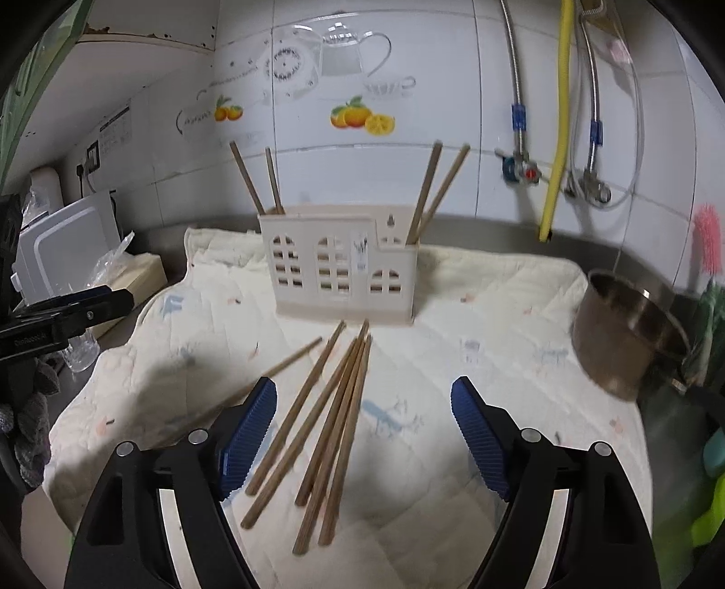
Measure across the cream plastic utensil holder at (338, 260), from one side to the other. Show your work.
Real size ≈ 15.0 cm
Opposite edges: (337, 319), (338, 205)
Size in pixels = √((338 - 337)² + (319 - 205)²) = 114 px
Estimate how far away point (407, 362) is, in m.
0.30
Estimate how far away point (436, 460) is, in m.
0.20
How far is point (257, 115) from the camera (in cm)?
36.8
